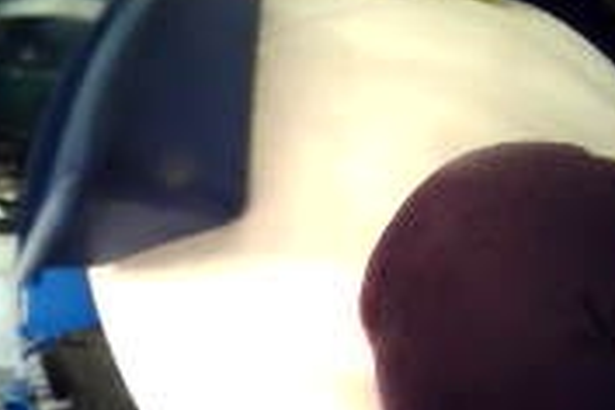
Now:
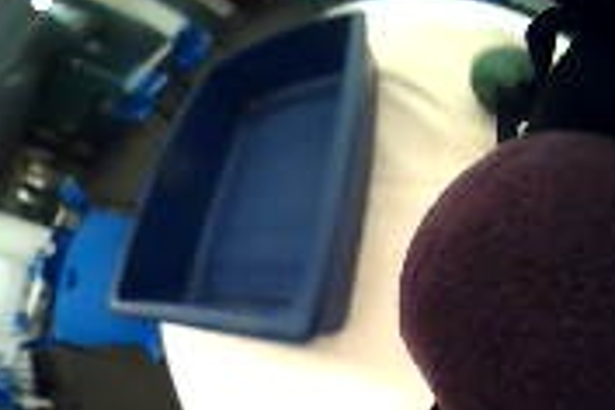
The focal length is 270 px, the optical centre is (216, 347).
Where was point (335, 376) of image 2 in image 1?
[257, 297]
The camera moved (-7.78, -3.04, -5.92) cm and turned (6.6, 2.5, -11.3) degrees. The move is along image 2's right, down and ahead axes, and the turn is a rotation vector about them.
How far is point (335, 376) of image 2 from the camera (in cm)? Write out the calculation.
Same point in image 1: (257, 297)
Lens distortion: too large to triangulate
Depth: about 20.9 cm
